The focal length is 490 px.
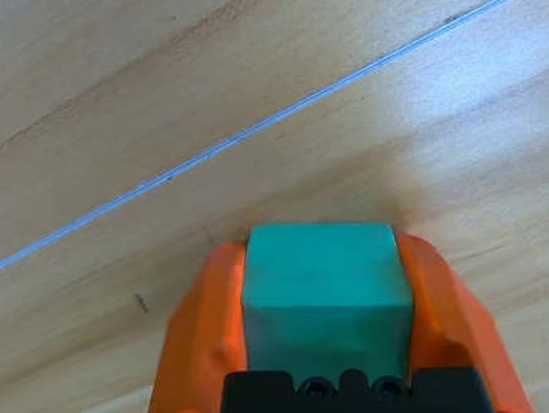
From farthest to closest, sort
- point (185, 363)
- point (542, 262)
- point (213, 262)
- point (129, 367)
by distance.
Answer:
point (129, 367) > point (542, 262) > point (213, 262) > point (185, 363)

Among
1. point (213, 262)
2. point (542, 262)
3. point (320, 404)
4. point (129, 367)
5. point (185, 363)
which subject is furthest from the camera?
point (129, 367)

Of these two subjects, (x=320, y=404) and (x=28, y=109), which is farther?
(x=28, y=109)

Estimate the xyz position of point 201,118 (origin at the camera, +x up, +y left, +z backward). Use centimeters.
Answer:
(2.4, 1.9, -13.4)

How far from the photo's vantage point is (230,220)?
0.147m

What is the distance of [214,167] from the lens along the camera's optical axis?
0.140 meters

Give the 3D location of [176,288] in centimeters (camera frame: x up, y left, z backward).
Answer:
(-2.7, 3.2, -16.0)

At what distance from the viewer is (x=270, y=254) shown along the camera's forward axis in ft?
0.422

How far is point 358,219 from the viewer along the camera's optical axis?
0.144 m

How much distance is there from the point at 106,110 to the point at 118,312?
6.9cm

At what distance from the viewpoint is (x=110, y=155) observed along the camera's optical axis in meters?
0.141

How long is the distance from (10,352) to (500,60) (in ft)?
0.604

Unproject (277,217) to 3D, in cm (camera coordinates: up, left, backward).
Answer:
(-0.3, -0.1, -14.6)

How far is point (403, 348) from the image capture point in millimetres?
116

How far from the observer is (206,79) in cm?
13.0

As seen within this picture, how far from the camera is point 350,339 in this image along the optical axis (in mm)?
115

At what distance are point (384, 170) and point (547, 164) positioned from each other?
0.146 feet

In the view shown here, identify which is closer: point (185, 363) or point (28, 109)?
point (185, 363)

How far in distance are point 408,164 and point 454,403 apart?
7.7 centimetres

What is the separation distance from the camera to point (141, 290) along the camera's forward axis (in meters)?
0.161

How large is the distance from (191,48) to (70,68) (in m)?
0.033

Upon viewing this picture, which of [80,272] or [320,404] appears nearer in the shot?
[320,404]

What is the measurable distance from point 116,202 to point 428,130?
9.1 cm
